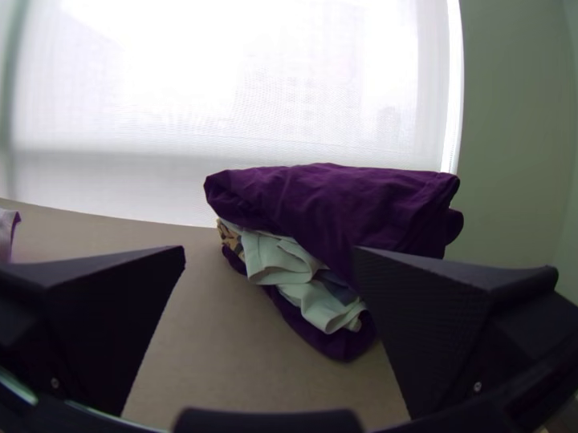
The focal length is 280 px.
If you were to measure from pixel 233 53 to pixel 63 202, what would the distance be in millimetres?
617

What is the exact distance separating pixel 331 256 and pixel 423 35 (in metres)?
0.689

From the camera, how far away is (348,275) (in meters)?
0.250

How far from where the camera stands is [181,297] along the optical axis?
32.1 centimetres

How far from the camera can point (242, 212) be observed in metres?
0.343

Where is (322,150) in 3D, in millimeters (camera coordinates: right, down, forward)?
(80, -156, 638)

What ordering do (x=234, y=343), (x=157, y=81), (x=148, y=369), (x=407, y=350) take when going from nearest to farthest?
(x=407, y=350)
(x=148, y=369)
(x=234, y=343)
(x=157, y=81)

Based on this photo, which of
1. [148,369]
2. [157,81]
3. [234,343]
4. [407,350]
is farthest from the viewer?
[157,81]

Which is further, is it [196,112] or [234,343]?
[196,112]

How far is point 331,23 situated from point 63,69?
2.342 feet

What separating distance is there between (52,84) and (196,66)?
436mm

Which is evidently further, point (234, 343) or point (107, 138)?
point (107, 138)

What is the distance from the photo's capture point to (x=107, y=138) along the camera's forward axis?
553mm

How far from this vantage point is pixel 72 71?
47.5 cm

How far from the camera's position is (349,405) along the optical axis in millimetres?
193

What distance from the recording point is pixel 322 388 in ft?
0.698

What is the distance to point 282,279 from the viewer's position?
31.9cm

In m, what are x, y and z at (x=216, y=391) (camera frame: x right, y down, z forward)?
(-0.058, 0.153, 0.196)

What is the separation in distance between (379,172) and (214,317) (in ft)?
0.832

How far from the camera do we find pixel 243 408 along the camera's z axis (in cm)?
18.4

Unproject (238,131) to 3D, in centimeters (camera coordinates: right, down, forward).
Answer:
(-11.3, -19.1, 59.8)

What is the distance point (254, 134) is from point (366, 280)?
0.558 metres
